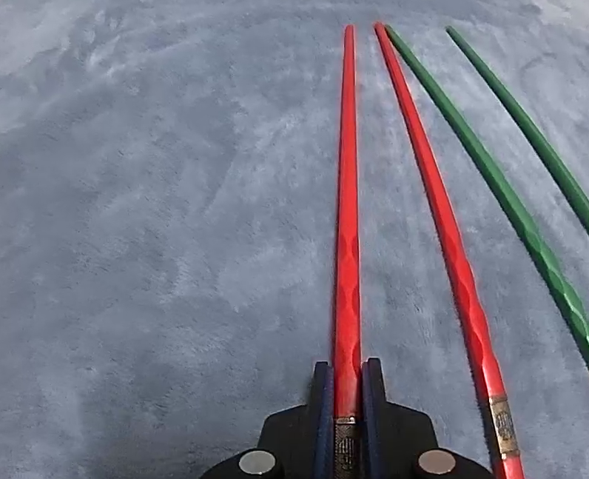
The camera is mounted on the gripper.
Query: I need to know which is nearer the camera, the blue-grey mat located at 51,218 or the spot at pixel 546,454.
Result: spot at pixel 546,454
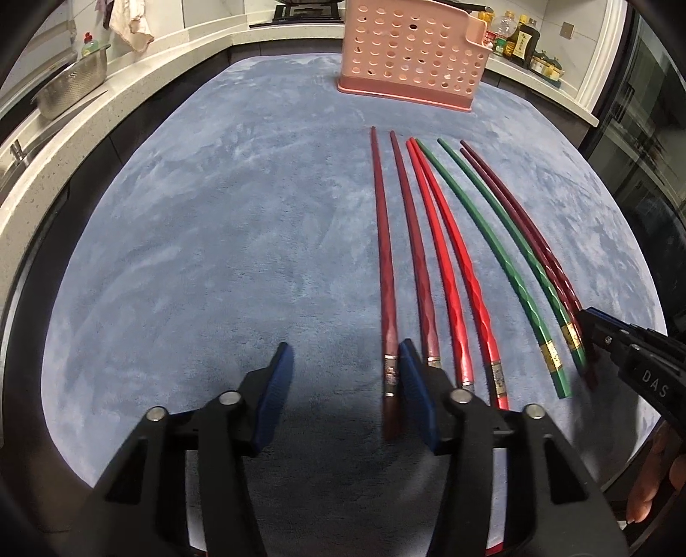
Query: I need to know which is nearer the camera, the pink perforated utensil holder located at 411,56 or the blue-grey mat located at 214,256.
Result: blue-grey mat
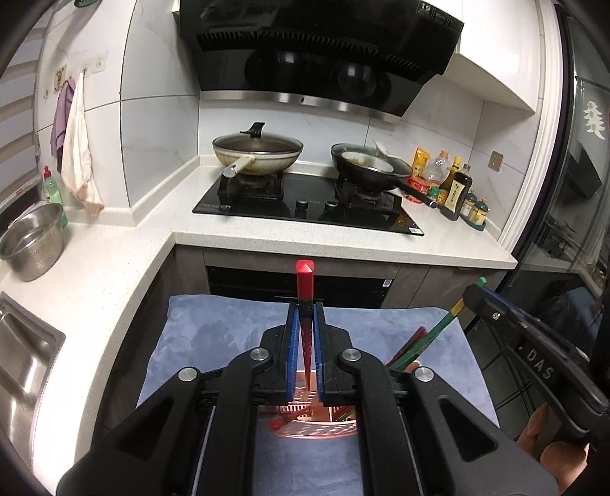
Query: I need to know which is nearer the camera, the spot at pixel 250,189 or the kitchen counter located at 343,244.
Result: kitchen counter located at 343,244
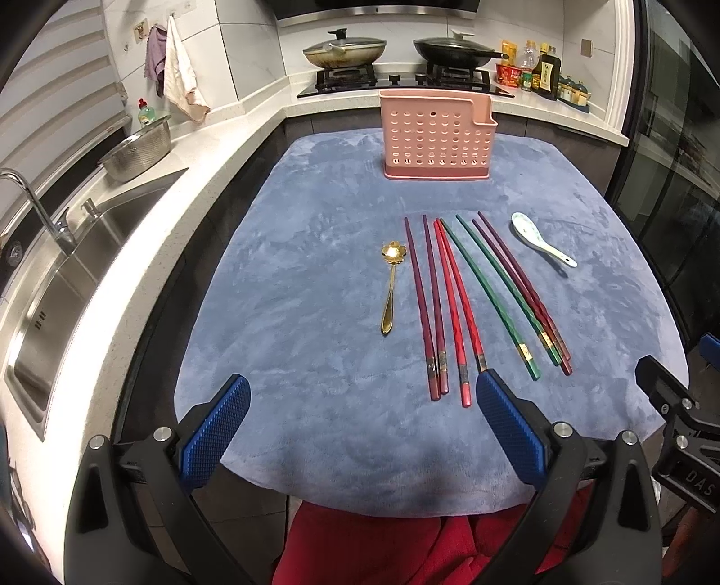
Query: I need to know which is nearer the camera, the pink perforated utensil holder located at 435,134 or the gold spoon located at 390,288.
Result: gold spoon
